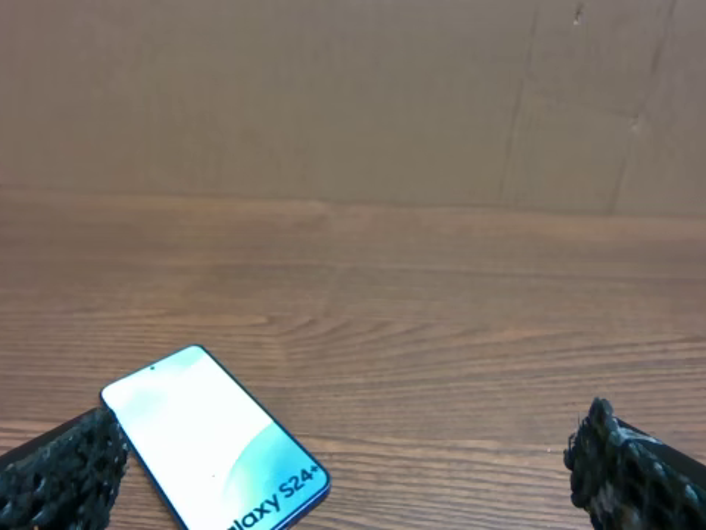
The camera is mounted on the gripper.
- Tell me if the brown cardboard wall at (356, 103) is beyond 800 mm from the camera. Return a boolean.
- false
- Which object, the spot at (587, 289) or the spot at (644, 220), has more distance to the camera? Answer in a sentence.
- Comparing how far the spot at (587, 289) and the spot at (644, 220) are from the camera, the farther is the spot at (644, 220).
- distance from camera to the spot at (555, 346)? I need it in millimeters. Answer in a sentence.
- The camera is separated from the spot at (555, 346) by 379 mm.
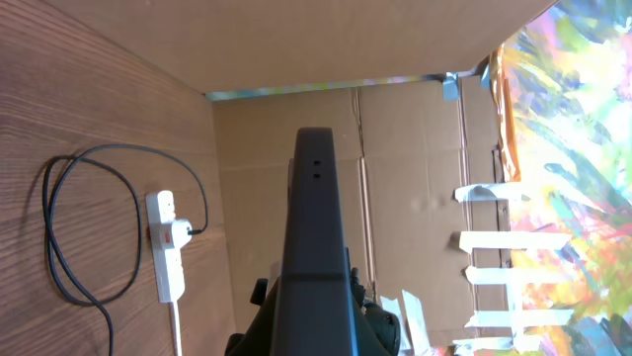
- Tell me if the power strip at (166, 251) is beyond 420 mm from the camera. Return a boolean.
- true
- Which object, the spot at (386, 32) or the spot at (570, 31), has more distance to the camera? Answer in a sentence.
- Comparing how far the spot at (386, 32) and the spot at (570, 31) are from the camera, the farther is the spot at (570, 31).
- distance from camera to the spot at (137, 131)? I need it in millimeters. Answer in a sentence.
- The camera is separated from the spot at (137, 131) by 573 mm.
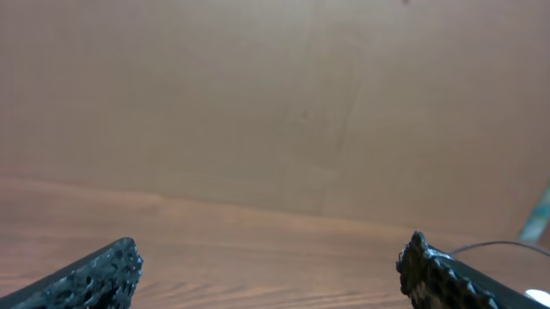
- Tell me if the brown cardboard wall at (275, 102) is beyond 300 mm from the camera. Return a boolean.
- true
- Which object, the spot at (385, 214) or the spot at (125, 162), has more distance to the camera? Answer in a sentence.
- Comparing how far the spot at (385, 214) and the spot at (125, 162) are from the camera, the farther is the spot at (385, 214).
- distance from camera to the spot at (137, 154)? I need it in millimeters. Answer in a sentence.
- The camera is separated from the spot at (137, 154) by 572 mm.
